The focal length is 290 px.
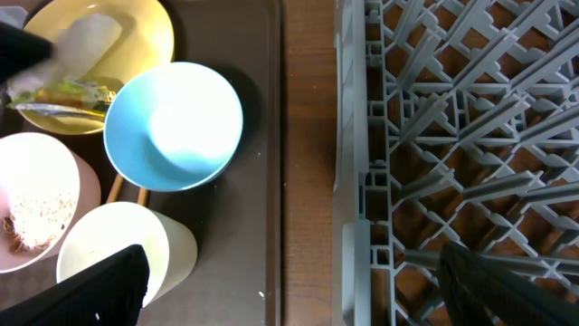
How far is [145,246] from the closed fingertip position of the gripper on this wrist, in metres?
0.138

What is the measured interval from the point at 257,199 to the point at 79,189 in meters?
0.152

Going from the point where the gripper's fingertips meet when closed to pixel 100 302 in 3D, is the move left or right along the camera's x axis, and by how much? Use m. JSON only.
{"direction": "left", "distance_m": 0.047}

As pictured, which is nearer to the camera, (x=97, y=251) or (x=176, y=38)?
(x=97, y=251)

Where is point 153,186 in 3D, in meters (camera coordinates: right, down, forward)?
(-0.111, 0.020, 0.243)

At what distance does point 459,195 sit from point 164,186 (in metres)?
0.256

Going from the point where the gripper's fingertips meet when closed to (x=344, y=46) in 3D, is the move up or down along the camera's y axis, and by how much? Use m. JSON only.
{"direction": "up", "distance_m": 0.126}

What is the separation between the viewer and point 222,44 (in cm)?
32.4

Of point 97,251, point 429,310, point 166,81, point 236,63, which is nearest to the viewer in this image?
point 97,251

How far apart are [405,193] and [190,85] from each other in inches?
8.47

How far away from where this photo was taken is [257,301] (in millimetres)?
256

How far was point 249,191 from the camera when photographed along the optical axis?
281 mm

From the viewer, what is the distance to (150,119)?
0.919ft

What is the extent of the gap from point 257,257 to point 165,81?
7.09 inches

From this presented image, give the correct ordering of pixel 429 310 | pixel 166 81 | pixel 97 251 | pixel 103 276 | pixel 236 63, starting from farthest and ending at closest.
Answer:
pixel 236 63, pixel 166 81, pixel 429 310, pixel 97 251, pixel 103 276

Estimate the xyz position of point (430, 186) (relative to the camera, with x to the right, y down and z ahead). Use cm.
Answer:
(9.7, 1.7, 19.9)

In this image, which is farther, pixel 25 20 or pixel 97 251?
pixel 25 20

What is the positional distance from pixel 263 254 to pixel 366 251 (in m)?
0.126

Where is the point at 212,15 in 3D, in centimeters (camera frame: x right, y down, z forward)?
(-8.6, -16.7, 33.5)

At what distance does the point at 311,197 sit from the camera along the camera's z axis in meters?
0.275

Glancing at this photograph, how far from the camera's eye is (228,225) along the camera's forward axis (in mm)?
274

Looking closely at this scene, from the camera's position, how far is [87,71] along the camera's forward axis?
1.038 ft

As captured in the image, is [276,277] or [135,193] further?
[135,193]

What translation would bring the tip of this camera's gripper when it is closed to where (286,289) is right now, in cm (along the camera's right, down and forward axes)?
(0.0, 7.7, 16.2)

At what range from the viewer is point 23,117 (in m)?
0.317

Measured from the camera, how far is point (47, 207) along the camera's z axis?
27.5 cm

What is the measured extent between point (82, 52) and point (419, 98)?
0.345m
